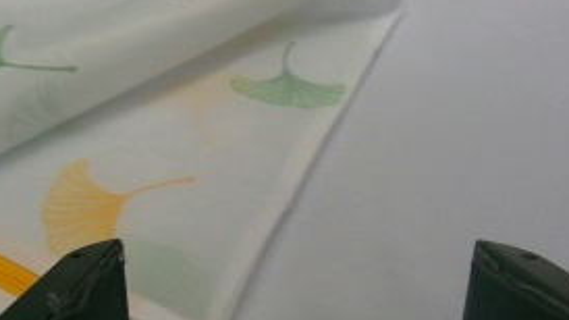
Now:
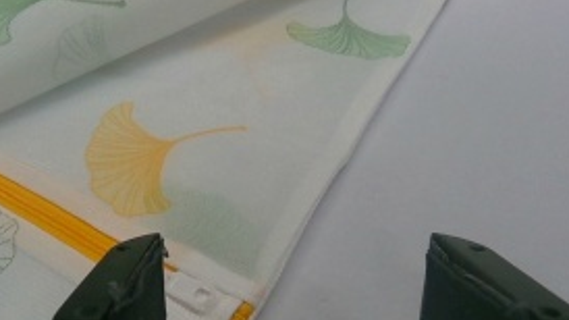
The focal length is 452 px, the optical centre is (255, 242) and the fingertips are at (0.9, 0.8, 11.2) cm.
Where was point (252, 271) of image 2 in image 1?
[203, 317]
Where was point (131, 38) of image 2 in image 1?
[84, 99]
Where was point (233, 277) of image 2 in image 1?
out of view
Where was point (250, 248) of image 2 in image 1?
[201, 295]
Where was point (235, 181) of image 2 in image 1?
[186, 232]
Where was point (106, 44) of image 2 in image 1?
[60, 106]
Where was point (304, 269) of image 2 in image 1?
[252, 313]
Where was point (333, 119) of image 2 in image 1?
[276, 167]
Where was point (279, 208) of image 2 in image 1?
[227, 256]
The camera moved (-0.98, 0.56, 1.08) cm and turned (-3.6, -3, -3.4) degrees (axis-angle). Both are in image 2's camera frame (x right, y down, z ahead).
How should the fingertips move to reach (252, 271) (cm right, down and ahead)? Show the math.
Match in image 1: (203, 317)
Lens distortion: small
Corrected for the turn = (203, 317) rotated by (3.6, 3, 3.4) degrees = (224, 285)
Parallax in x = 224 - 252 = -28 px
Pixels from centre = 224 - 255 = -31 px
Depth = (focal length · move right - pixels from centre · move ahead) / parallax = (452 · (-0.98) - (-31) · 1.08) / (-28) = (-442.96 - (-33.48)) / (-28) = -409.48 / (-28) = 14.6 cm
Right of the camera = (x - centre x) · depth / focal length = (252 - 255) · 14.6 / 452 = -0.1 cm
Down from the camera = (y - centre y) · depth / focal length = (271 - 242) · 14.6 / 452 = 0.9 cm
From the fingertips = (right, down, depth) - fingertips = (-0.1, 0.9, 14.6) - (0.9, 0.8, 11.2) = (-1.0, 0.1, 3.4) cm
Between the fingers? no
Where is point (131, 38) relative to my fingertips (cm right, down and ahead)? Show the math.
Match in image 1: (84, 99)
Lens distortion: small
Corrected for the turn = (84, 99) rotated by (3.6, 3, 3.4) degrees = (117, 61)
Parallax in y = 61 - 38 = 23 px
Pixels from centre = 61 - 242 = -181 px
Depth = (focal length · move down - pixels from centre · move ahead) / parallax = (452 · 0.56 - (-181) · 1.08) / 23 = (253.12 - (-195.48)) / 23 = 448.6 / 23 = 19.5 cm
Right of the camera = (x - centre x) · depth / focal length = (131 - 255) · 19.5 / 452 = -5.3 cm
Down from the camera = (y - centre y) · depth / focal length = (38 - 242) · 19.5 / 452 = -8.8 cm
From the fingertips = (right, down, depth) - fingertips = (-5.3, -8.8, 19.5) - (0.9, 0.8, 11.2) = (-6.2, -9.6, 8.3) cm
Between the fingers? no
